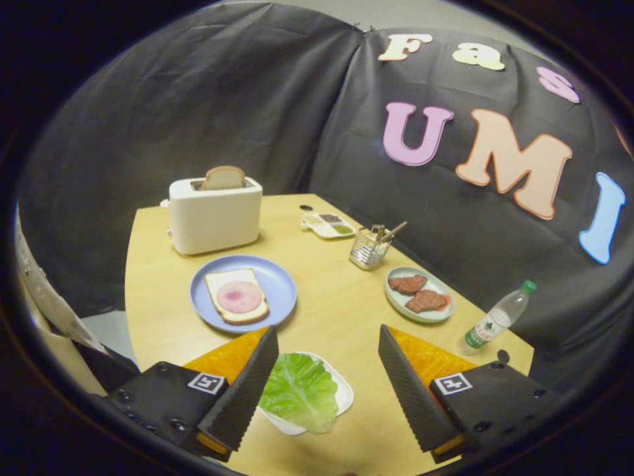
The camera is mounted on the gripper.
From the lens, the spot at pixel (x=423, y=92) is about 0.533 m away.
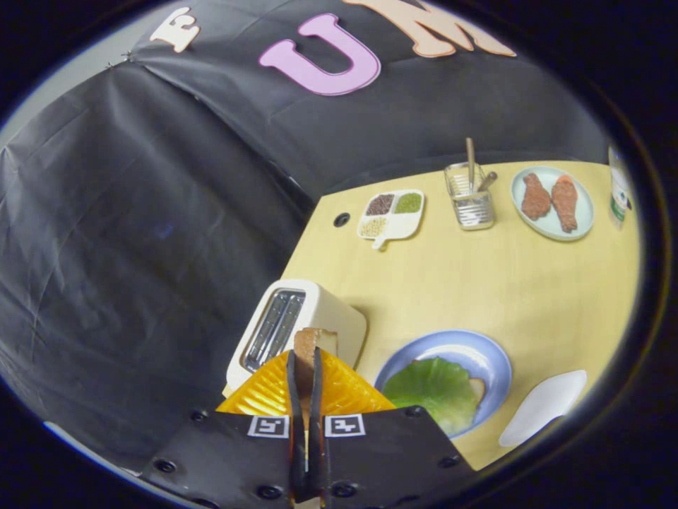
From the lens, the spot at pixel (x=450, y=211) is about 0.455 m away.
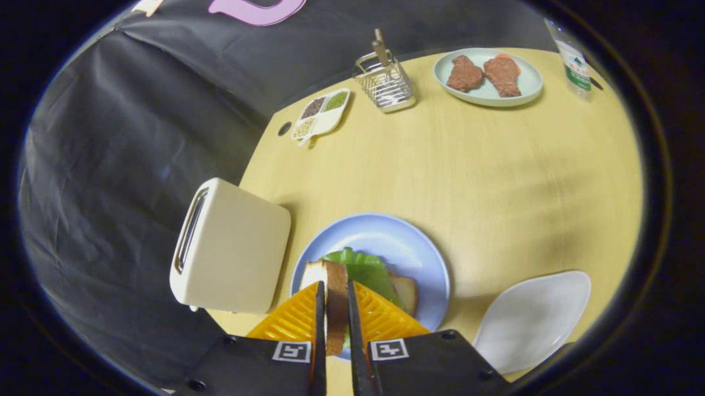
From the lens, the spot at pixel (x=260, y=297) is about 0.288 m away.
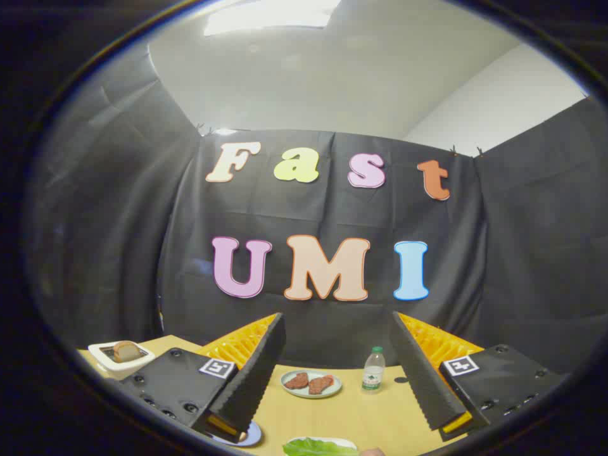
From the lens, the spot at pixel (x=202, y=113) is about 1.847 m away.
